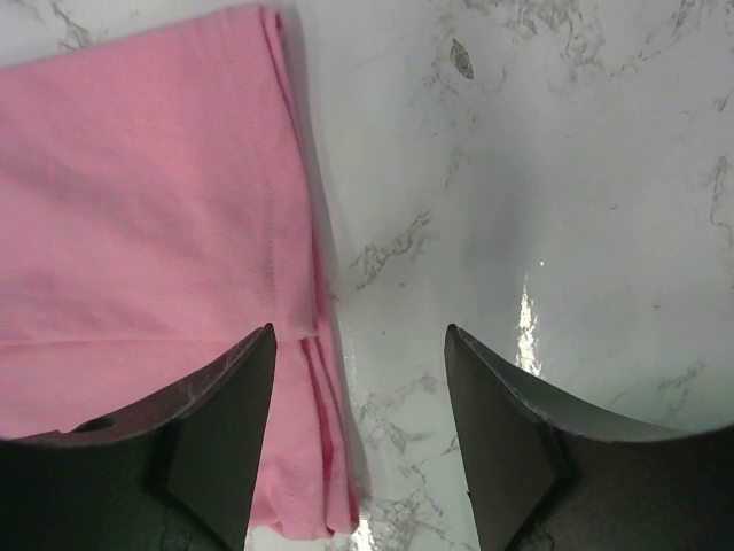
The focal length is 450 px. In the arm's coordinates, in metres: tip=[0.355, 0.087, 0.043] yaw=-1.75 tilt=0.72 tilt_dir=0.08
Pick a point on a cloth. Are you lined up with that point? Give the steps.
Cloth: pixel (156, 230)
Where the gripper would land, going straight down: (376, 315)
Error right in the picture ≈ -0.093 m
Error up in the picture ≈ 0.033 m
Picture right, in the arm's axes = (cos(yaw), sin(yaw)) = (cos(-1.75), sin(-1.75)) = (-0.178, -0.984)
Picture up, in the arm's axes = (-sin(yaw), cos(yaw)) = (0.984, -0.178)
Move = error right × picture right + error up × picture up = -0.093 × (-0.178, -0.984) + 0.033 × (0.984, -0.178) = (0.049, 0.086) m
Target = tip + move = (0.355, 0.087) + (0.049, 0.086) = (0.404, 0.173) m
Distance to move = √(0.049² + 0.086²) = 0.099 m
Lined up (within 0.02 m)? 0.099 ≥ 0.02, so no
